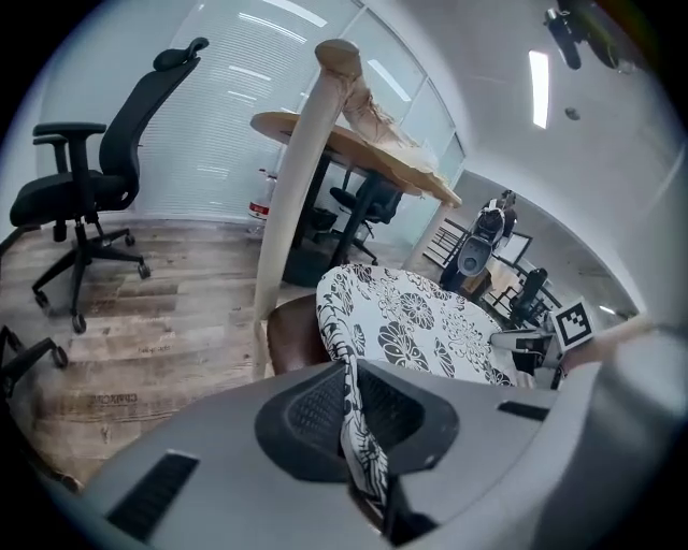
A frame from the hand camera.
straight-line distance pixel <484, 193> to the chair seat near <289, 335>: 3.97 metres
lens-to-chair seat near <289, 335> distance: 0.17 metres
measured depth of pixel <447, 244>: 2.96 metres
more remote of pixel <234, 381> and pixel <199, 315>: pixel <199, 315>
depth of pixel <436, 241>: 3.18 metres
camera range to pixel <412, 230>: 2.89 metres
measured depth of pixel <421, 136>: 1.62 metres
pixel <484, 193> distance from lens: 2.40 metres
